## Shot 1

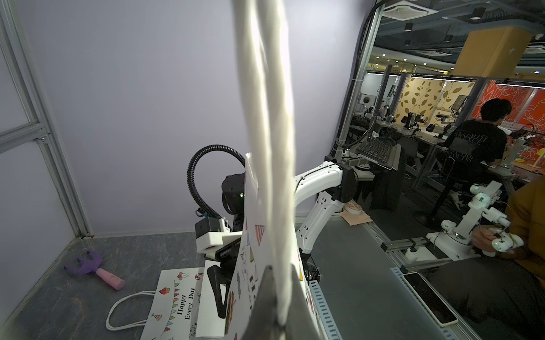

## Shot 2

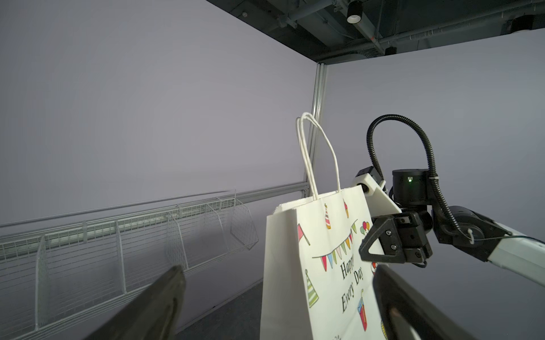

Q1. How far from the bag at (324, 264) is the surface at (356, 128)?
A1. 732 mm

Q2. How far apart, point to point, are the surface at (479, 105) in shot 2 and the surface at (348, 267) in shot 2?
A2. 672 mm

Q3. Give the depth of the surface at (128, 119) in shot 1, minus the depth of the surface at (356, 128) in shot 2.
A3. -190 mm

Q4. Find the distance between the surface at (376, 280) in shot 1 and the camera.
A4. 718 mm

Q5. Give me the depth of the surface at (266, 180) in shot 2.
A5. 793 mm

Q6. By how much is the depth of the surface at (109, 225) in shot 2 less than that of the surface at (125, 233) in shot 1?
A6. 295 mm

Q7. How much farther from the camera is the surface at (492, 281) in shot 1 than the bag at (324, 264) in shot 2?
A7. 507 mm

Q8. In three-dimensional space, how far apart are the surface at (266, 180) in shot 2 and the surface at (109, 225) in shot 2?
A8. 502 mm

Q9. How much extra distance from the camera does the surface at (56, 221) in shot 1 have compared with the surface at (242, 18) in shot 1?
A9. 562 mm

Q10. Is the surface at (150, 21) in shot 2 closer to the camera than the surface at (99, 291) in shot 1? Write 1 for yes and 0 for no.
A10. 1

